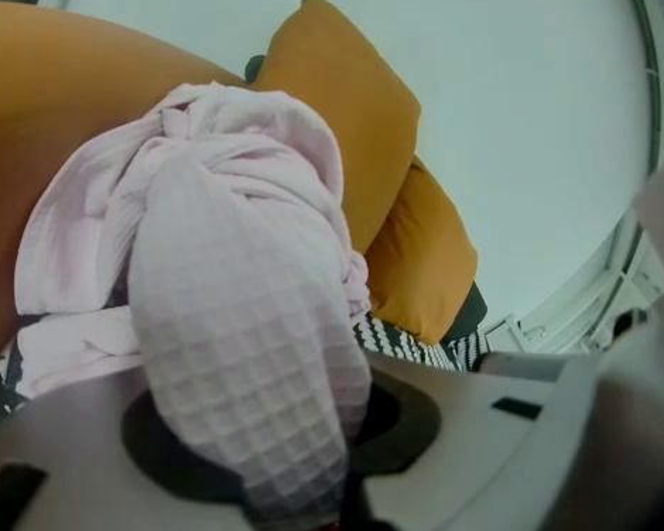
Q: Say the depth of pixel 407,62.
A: About 382 millimetres.
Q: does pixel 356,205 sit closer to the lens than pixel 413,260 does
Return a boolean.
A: True
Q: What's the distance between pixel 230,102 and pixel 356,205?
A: About 238 millimetres.
